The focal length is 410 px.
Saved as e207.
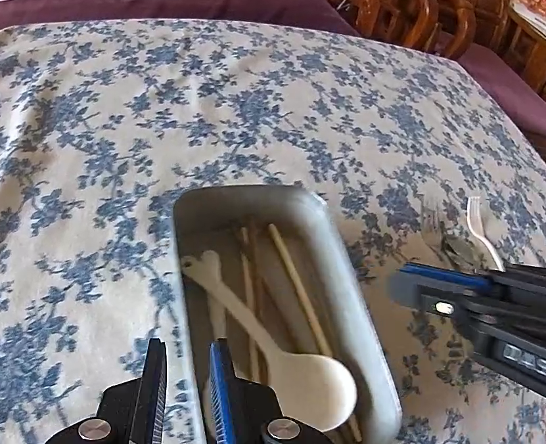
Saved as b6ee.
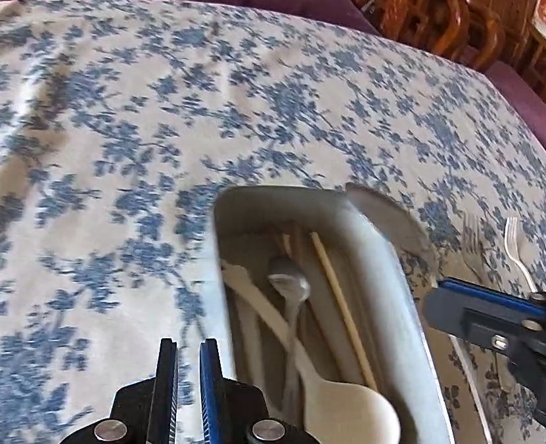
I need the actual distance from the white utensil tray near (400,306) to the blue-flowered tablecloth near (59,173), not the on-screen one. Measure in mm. Best guess: 276 millimetres.
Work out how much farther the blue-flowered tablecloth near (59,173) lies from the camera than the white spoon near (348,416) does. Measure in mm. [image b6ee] About 77 millimetres.
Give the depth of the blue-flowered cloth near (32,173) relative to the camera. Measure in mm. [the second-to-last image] Roughly 342 millimetres from the viewpoint.
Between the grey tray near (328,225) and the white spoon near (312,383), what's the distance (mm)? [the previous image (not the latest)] I get 120 millimetres.
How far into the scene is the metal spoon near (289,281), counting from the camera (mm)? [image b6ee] 273 millimetres.
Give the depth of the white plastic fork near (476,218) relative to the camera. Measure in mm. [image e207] Roughly 451 millimetres.
